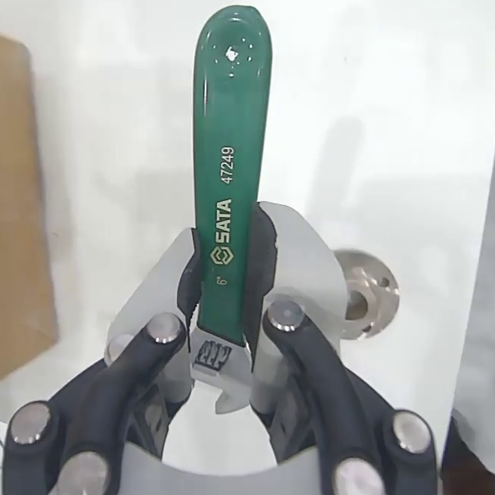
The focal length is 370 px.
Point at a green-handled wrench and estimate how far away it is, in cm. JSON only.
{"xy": [228, 108], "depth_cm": 10.5}
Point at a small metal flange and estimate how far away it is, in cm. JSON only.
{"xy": [364, 295], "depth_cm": 20.4}
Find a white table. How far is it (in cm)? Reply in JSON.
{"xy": [364, 1], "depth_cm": 19.9}
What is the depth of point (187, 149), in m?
0.242
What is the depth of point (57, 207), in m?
0.281
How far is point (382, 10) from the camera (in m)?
0.197
